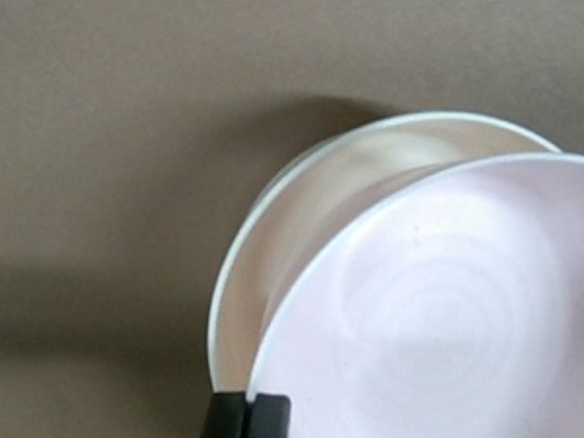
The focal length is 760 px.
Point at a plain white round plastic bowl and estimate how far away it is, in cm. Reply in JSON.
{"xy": [310, 205], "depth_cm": 21.8}
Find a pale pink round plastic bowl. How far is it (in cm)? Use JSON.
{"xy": [505, 361], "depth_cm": 21.0}
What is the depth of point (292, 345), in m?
0.199
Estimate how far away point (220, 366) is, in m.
0.221
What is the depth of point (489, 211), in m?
0.201
